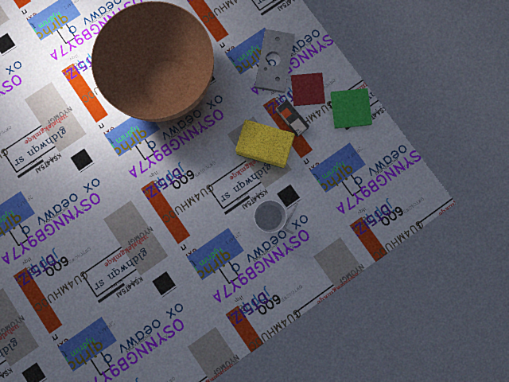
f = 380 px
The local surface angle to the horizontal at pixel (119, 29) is 74°.
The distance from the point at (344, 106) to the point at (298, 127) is 110 millimetres.
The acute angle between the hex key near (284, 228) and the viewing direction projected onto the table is 28°.
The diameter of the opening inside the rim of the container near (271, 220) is 59 millimetres.
